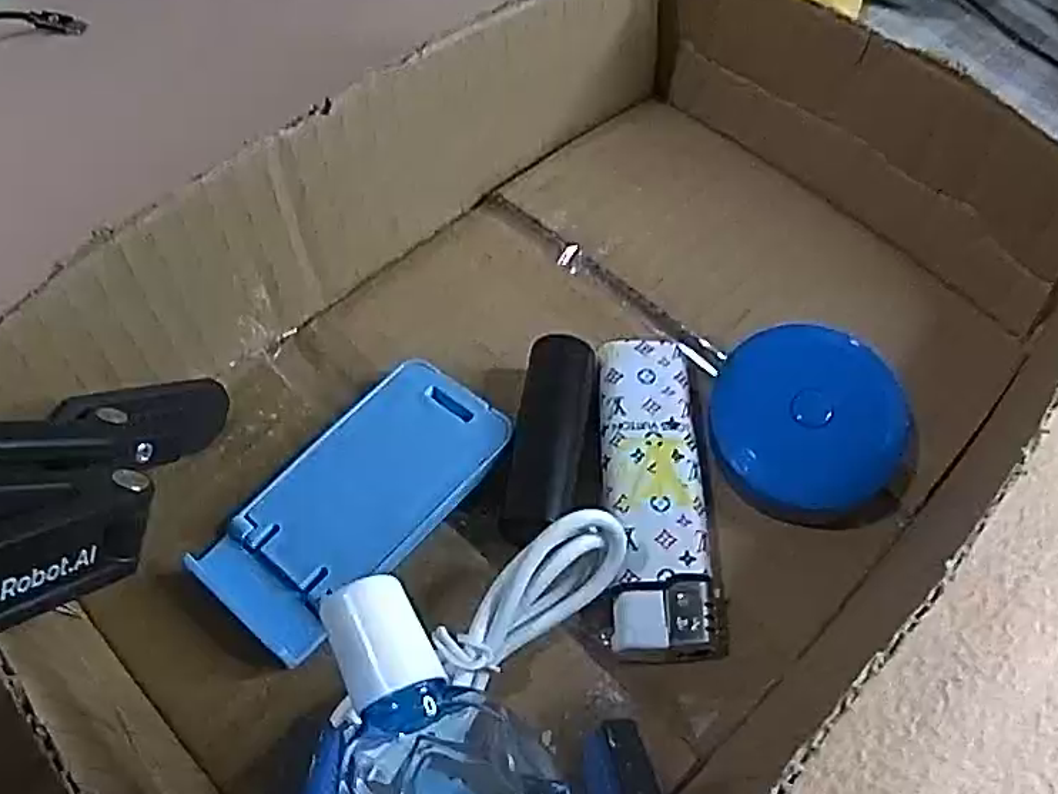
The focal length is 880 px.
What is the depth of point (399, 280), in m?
0.244
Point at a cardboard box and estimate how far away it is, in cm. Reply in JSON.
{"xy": [956, 129], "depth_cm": 20.0}
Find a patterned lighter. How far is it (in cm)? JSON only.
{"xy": [650, 499], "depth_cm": 19.5}
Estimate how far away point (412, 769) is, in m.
0.119
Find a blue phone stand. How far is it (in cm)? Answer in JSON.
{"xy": [365, 483], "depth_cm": 20.3}
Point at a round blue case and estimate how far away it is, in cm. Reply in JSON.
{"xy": [809, 418], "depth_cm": 19.5}
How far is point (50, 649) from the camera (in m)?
0.159
